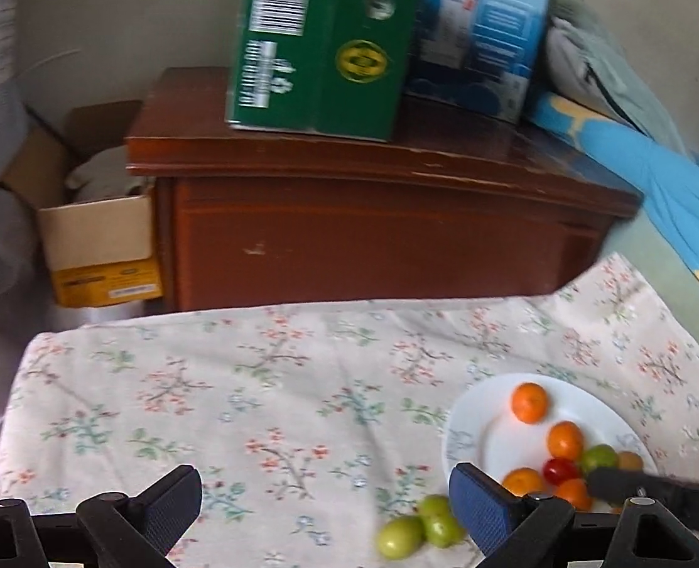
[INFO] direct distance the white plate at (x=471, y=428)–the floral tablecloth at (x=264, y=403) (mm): 155
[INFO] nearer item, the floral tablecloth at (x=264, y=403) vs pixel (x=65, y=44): floral tablecloth at (x=264, y=403)
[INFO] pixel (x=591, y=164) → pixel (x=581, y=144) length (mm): 67
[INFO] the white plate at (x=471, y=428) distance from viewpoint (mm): 329
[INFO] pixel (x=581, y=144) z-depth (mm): 523
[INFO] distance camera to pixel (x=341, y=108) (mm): 312
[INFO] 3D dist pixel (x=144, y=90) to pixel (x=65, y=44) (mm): 154
